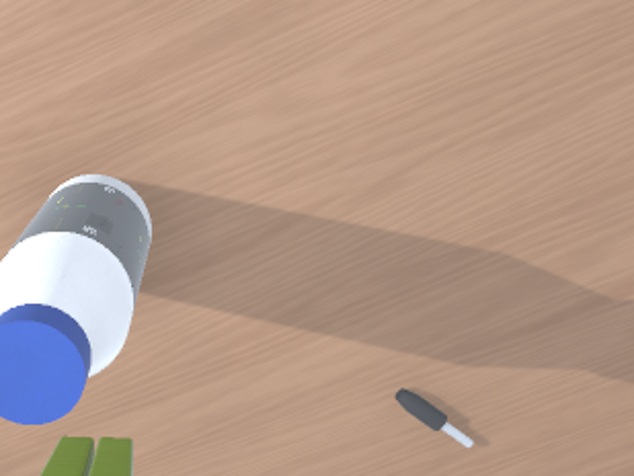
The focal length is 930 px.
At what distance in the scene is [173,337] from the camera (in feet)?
1.27

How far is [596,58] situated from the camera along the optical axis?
14.74 inches

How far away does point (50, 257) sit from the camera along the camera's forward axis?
0.26m

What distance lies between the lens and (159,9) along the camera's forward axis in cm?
35.2

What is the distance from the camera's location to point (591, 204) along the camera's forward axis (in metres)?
0.39

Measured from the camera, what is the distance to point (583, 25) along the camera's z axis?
0.37 m
